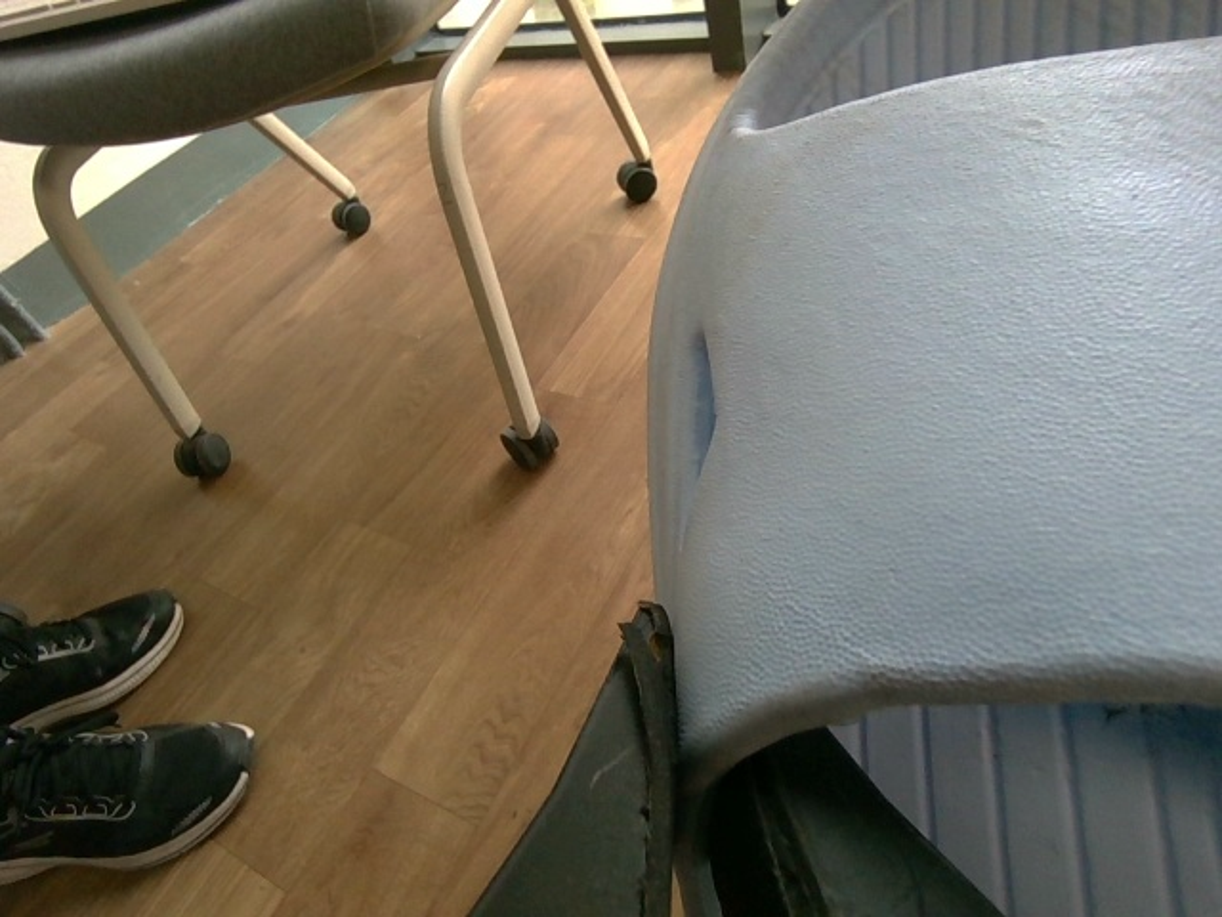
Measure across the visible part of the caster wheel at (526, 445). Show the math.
Real size ≈ 4.7 cm
Opposite edges: (512, 456), (551, 428)
Size in pixels = sqrt((551 - 512)^2 + (456 - 428)^2) = 48 px
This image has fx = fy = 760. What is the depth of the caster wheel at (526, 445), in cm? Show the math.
Depth = focal length * real size / size in pixels = 760 * 4.7 / 48 = 74.4 cm
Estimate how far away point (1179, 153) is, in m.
0.069
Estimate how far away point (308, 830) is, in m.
0.587
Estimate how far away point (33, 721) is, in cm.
69.1
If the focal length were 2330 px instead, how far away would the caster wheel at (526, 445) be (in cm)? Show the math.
Depth = focal length * real size / size in pixels = 2330 * 4.7 / 48 = 228.1 cm
